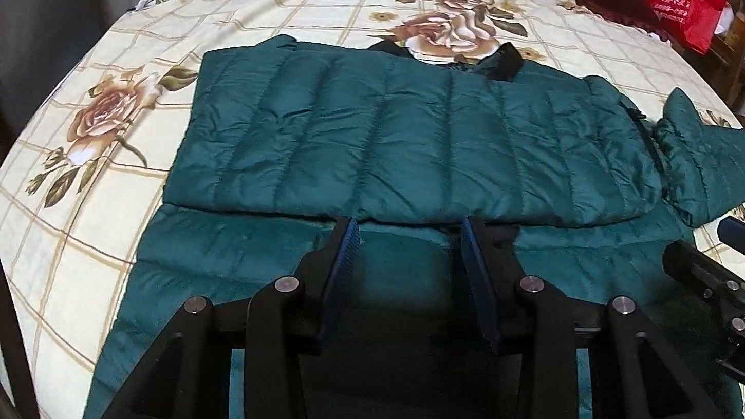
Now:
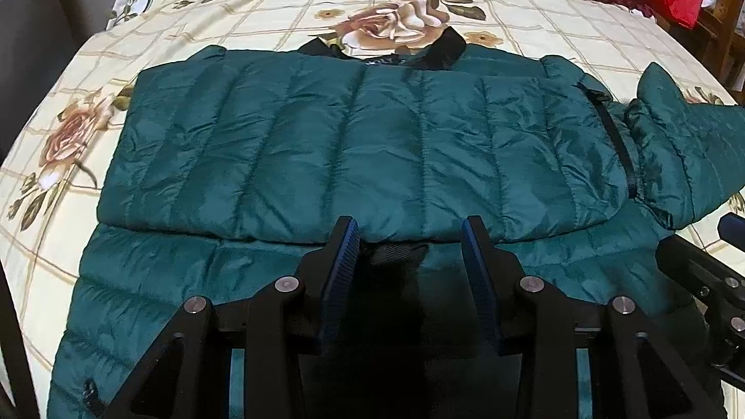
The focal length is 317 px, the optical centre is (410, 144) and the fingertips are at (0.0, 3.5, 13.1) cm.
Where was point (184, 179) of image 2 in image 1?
[286, 162]
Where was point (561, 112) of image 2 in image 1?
[609, 126]
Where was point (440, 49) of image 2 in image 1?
[504, 62]
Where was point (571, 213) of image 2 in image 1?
[621, 206]
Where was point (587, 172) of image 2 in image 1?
[630, 175]
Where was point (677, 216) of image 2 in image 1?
[695, 216]
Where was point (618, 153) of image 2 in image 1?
[654, 161]
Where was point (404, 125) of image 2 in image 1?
[492, 126]
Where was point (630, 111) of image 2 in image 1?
[658, 128]
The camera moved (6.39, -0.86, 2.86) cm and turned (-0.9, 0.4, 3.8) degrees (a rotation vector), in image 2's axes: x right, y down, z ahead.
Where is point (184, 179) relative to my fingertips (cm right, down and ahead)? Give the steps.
In image 1: (286, 162)
Lens distortion: too large to triangulate
Depth by eye ≈ 16.3 cm
Right of the camera ≈ -14.4 cm
Down from the camera ≈ 2.2 cm
Offset = (right, down, depth) − fingertips = (-14.4, 2.2, 16.3) − (0.0, 3.5, 13.1) = (-14.4, -1.3, 3.2) cm
Would closing now pinch that exact spot? no
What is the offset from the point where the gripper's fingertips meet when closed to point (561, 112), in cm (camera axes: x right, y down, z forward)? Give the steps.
In image 1: (609, 126)
Lens distortion: too large to triangulate
Depth by eye ≈ 22.0 cm
Right of the camera ≈ 11.4 cm
Down from the camera ≈ -2.4 cm
Offset = (right, down, depth) − fingertips = (11.4, -2.4, 22.0) − (0.0, 3.5, 13.1) = (11.4, -5.9, 8.9) cm
Would closing now pinch that exact spot? no
